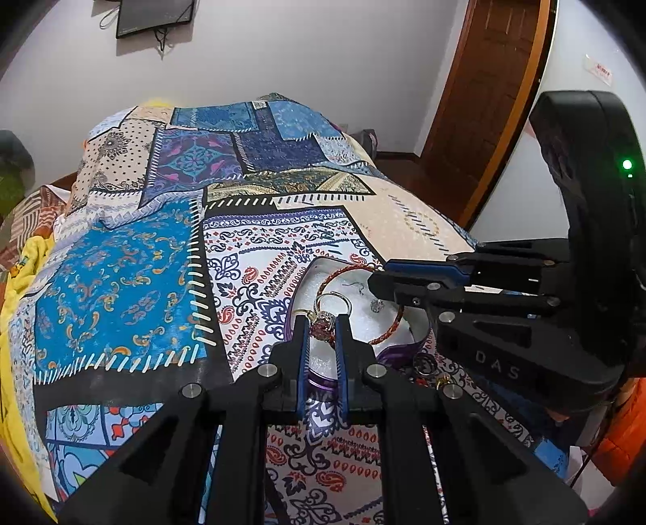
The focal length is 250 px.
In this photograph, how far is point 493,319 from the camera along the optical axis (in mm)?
77

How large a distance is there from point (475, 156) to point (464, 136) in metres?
0.192

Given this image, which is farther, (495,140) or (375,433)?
(495,140)

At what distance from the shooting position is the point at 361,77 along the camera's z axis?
1.326 meters

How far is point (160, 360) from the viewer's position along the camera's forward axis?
0.446ft

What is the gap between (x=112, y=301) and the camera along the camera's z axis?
151mm

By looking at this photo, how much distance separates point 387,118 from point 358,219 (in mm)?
1807

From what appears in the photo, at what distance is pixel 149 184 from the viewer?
0.361 m

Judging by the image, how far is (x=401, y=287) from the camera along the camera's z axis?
0.431ft

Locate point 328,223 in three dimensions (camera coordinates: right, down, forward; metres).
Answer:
(0.006, -0.042, 0.276)

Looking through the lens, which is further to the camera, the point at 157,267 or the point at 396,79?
the point at 396,79

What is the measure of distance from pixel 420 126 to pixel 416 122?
0.226ft

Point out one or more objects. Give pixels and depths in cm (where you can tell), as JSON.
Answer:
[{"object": "thin silver hoop", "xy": [333, 303]}, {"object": "dark red stone", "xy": [321, 325]}, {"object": "small earring", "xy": [378, 305]}, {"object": "brown door", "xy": [485, 101], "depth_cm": 123.9}]

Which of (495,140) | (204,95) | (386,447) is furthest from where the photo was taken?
(495,140)

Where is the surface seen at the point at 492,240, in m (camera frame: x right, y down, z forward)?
(0.847, -0.099, 1.038)

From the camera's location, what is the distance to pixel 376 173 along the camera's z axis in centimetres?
53.7

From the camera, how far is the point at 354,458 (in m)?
0.112

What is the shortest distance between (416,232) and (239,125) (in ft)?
1.873
